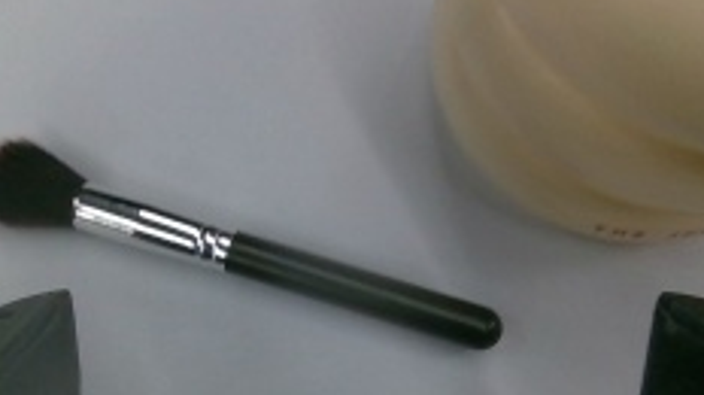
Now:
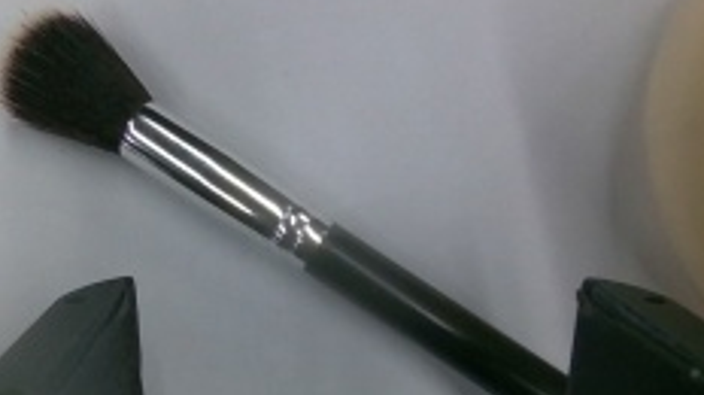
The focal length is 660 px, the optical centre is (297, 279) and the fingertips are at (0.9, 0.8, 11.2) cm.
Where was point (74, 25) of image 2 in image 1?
[20, 146]
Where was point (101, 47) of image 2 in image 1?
[43, 155]
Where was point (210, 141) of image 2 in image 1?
[138, 199]
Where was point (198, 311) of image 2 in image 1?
[159, 326]
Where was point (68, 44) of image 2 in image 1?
[17, 159]
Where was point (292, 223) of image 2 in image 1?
[207, 238]
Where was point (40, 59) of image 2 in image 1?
[0, 174]
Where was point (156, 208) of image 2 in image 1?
[111, 259]
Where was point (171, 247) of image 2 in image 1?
[127, 284]
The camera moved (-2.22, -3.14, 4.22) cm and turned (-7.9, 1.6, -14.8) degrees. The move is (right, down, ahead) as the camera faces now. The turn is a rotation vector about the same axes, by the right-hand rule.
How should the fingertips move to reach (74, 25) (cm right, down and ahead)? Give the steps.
In image 1: (20, 146)
Lens distortion: small
Corrected for the turn = (20, 146) rotated by (7.9, -1.6, 14.8) degrees = (43, -27)
Parallax in y = -27 − 25 = -52 px
Pixels from centre = -27 − 279 = -306 px
Depth = (focal length × move down − pixels from centre × move ahead) / parallax = (660 × (-3.14) − (-306) × 4.22) / (-52) = (-2072.4 − (-1291.32)) / (-52) = -781.08 / (-52) = 15.0 cm
Right of the camera = (x − centre x) × depth / focal length = (74 − 297) × 15.0 / 660 = -5.1 cm
Down from the camera = (y − centre y) × depth / focal length = (25 − 279) × 15.0 / 660 = -5.8 cm
Offset = (right, down, depth) − fingertips = (-5.1, -5.8, 15.0) − (0.9, 0.8, 11.2) = (-6.0, -6.6, 3.8) cm
Between the fingers? no
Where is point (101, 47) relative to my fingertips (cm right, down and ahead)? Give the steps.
In image 1: (43, 155)
Lens distortion: small
Corrected for the turn = (43, 155) rotated by (7.9, -1.6, 14.8) degrees = (65, -11)
Parallax in y = -11 − 47 = -58 px
Pixels from centre = -11 − 279 = -290 px
Depth = (focal length × move down − pixels from centre × move ahead) / parallax = (660 × (-3.14) − (-290) × 4.22) / (-58) = (-2072.4 − (-1223.8)) / (-58) = -848.6 / (-58) = 14.6 cm
Right of the camera = (x − centre x) × depth / focal length = (101 − 297) × 14.6 / 660 = -4.3 cm
Down from the camera = (y − centre y) × depth / focal length = (47 − 279) × 14.6 / 660 = -5.1 cm
Offset = (right, down, depth) − fingertips = (-4.3, -5.1, 14.6) − (0.9, 0.8, 11.2) = (-5.2, -5.9, 3.4) cm
Between the fingers? no
